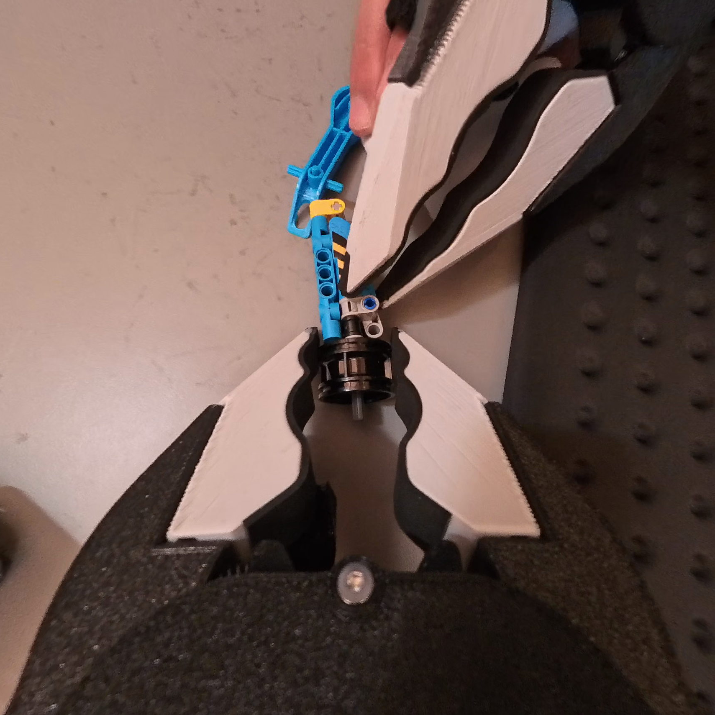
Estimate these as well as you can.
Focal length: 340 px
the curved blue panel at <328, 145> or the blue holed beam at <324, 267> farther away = curved blue panel
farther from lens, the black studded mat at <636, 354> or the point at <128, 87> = point at <128, 87>
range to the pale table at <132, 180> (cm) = 17
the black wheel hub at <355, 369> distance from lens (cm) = 13
